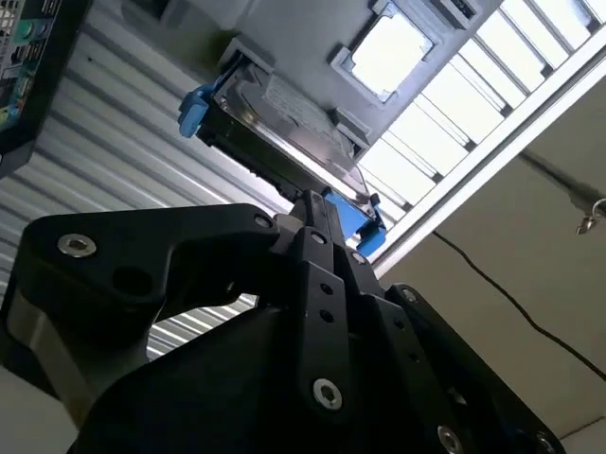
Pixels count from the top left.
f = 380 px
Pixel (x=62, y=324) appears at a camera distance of 0.067 m.
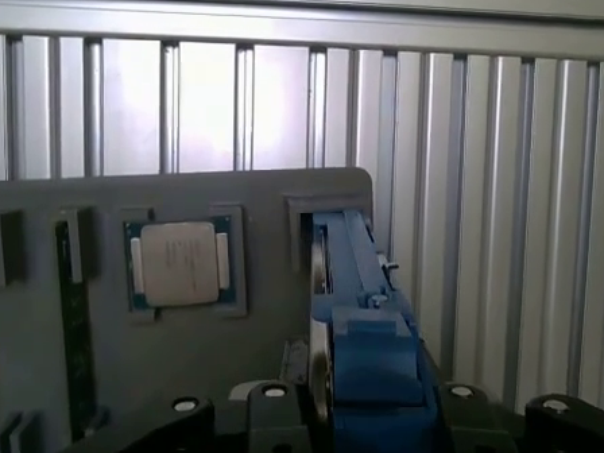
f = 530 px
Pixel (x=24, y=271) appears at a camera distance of 0.276 m.
